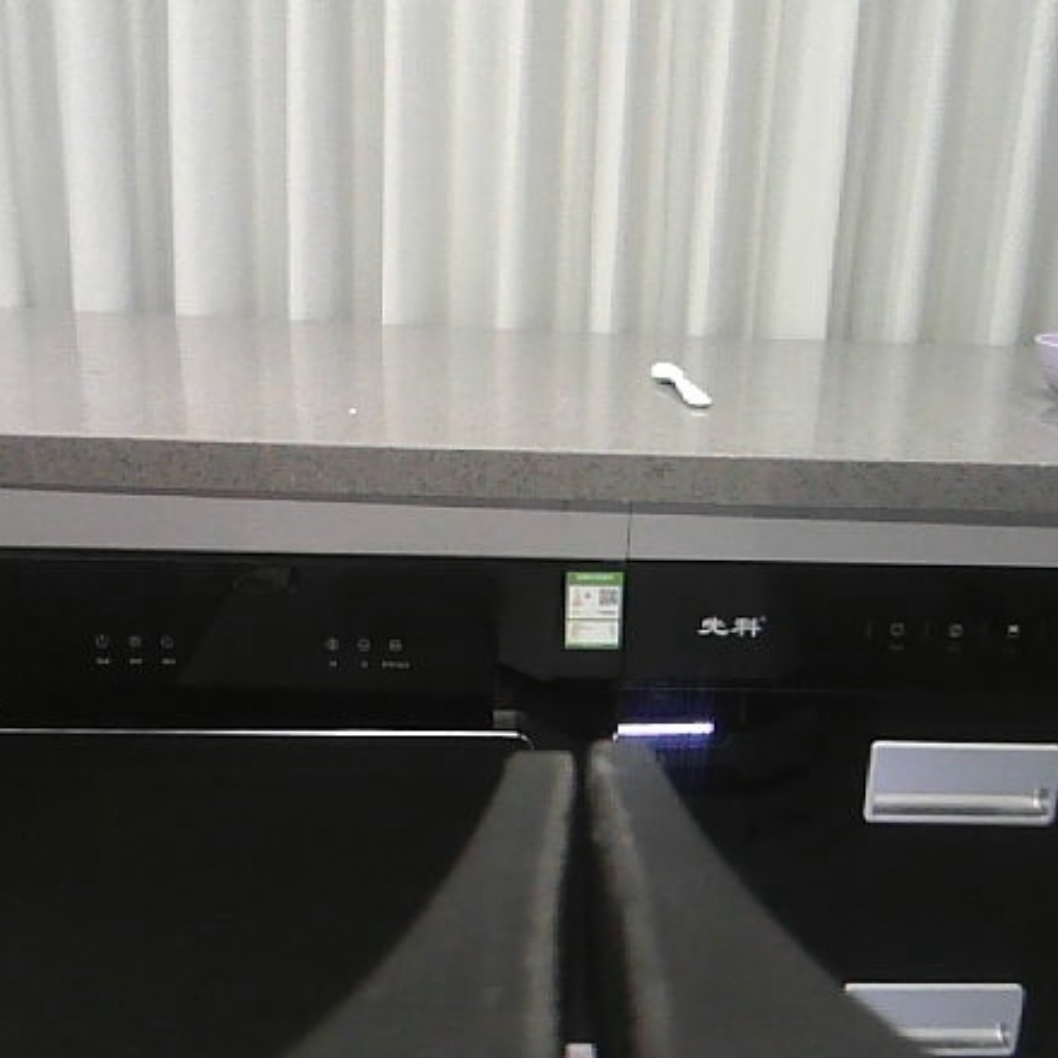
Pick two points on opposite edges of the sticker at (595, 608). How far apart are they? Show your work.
True size: about 6.3 cm
Endpoints: (595, 571), (595, 648)
Apparent size = 648 - 571 = 77 px
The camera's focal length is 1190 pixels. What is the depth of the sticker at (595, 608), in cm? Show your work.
Depth = focal length * true size / apparent size = 1190 * 6.3 / 77 = 97.4 cm
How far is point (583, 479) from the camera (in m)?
0.898
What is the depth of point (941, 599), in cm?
95.3
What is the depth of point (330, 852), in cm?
98.6
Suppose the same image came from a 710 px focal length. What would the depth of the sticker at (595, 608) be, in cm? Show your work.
Depth = focal length * true size / apparent size = 710 * 6.3 / 77 = 58.1 cm
